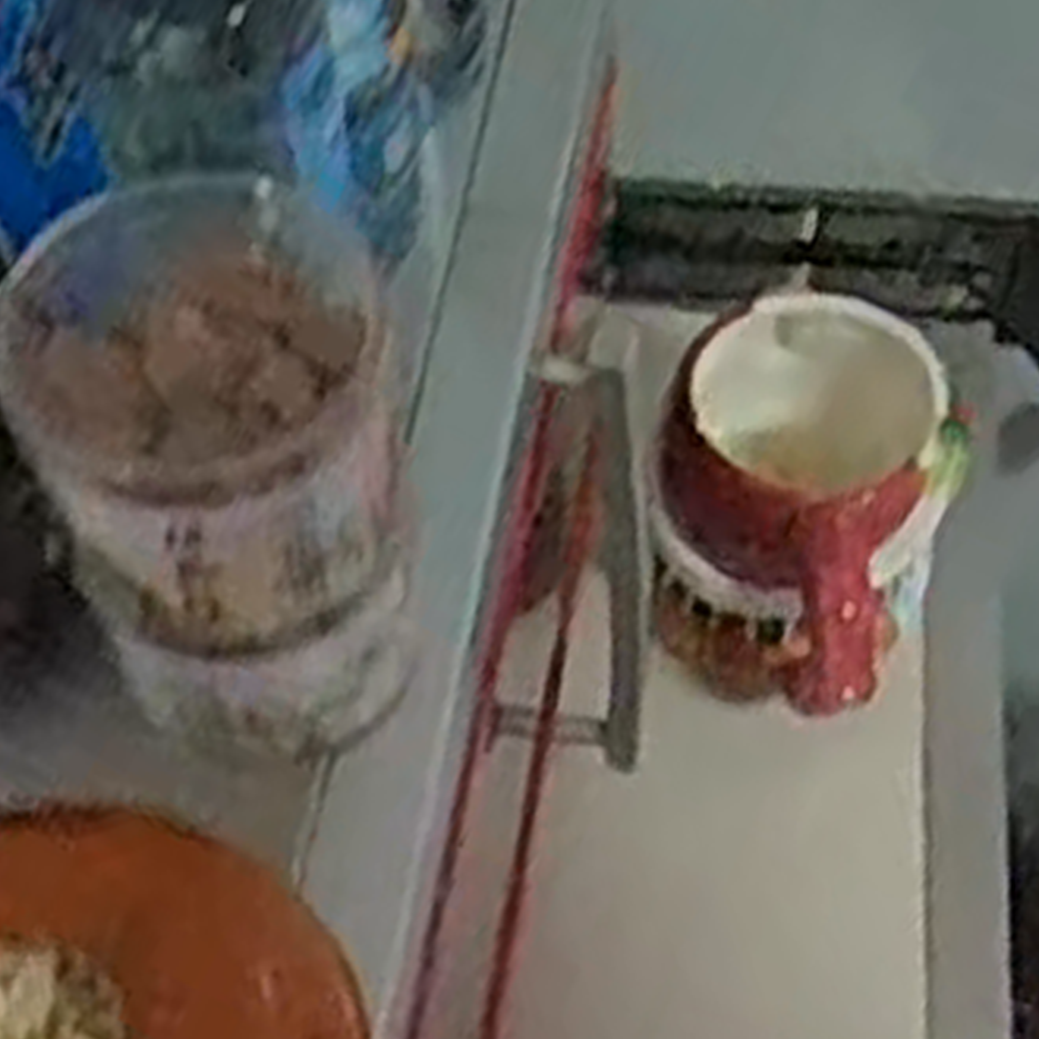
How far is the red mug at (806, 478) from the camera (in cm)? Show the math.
Opposite edges: (806, 289), (806, 717)
Real size: about 15.7 cm
Size in the image = 717 - 289 = 428 px
Focal length: about 2260 px
Depth = focal length * real size / size in the image = 2260 * 15.7 / 428 = 82.9 cm
